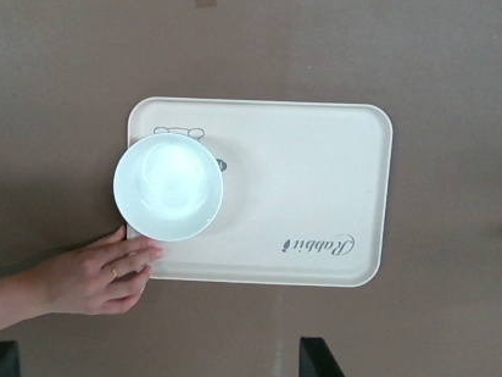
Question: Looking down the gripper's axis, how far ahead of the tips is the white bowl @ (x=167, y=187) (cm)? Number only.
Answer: 37.6

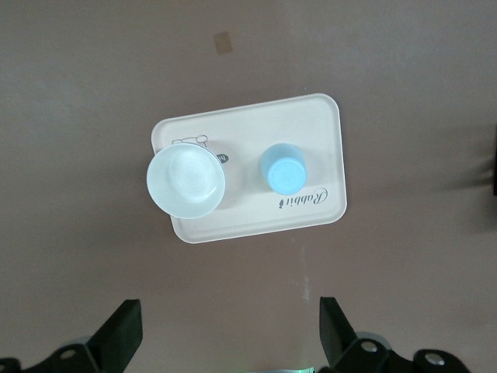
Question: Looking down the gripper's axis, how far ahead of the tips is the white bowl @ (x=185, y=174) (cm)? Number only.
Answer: 33.7

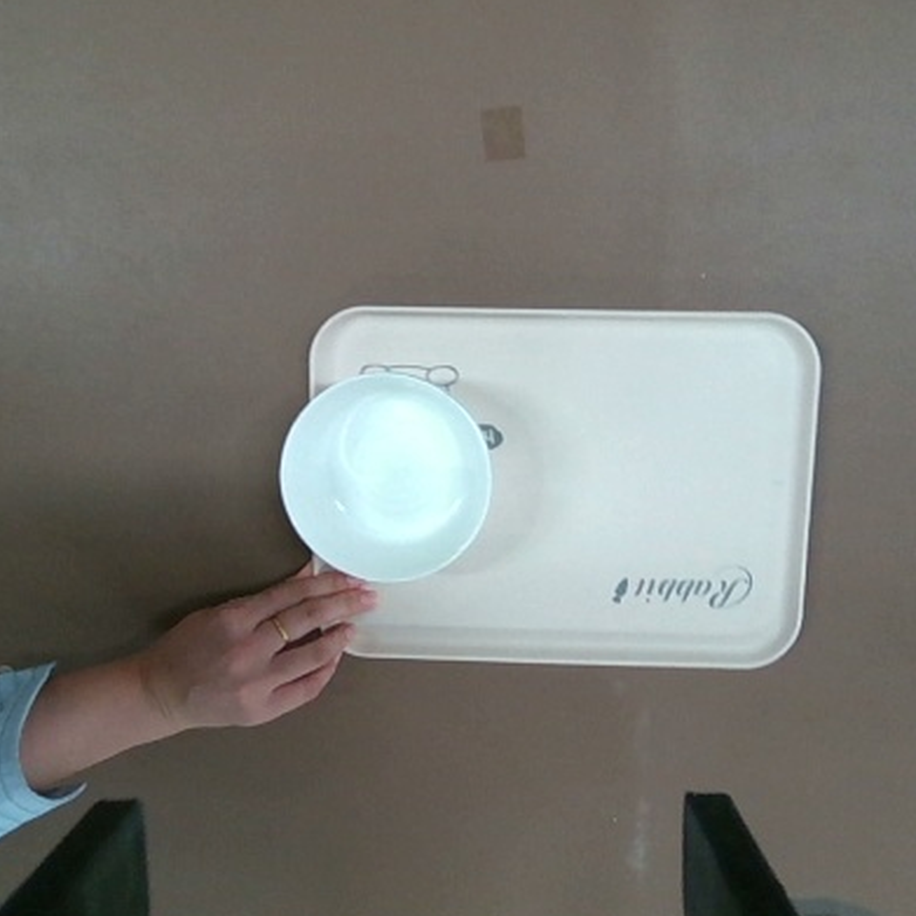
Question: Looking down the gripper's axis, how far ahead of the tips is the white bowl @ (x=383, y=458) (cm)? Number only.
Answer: 38.8

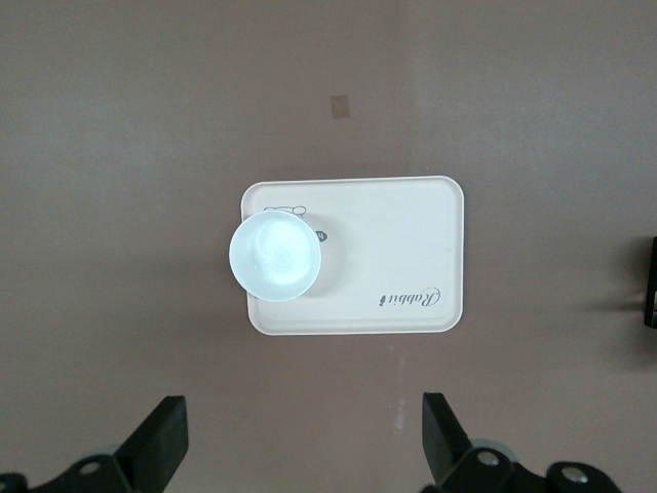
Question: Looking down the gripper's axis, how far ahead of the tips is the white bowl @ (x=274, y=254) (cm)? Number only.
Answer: 39.0

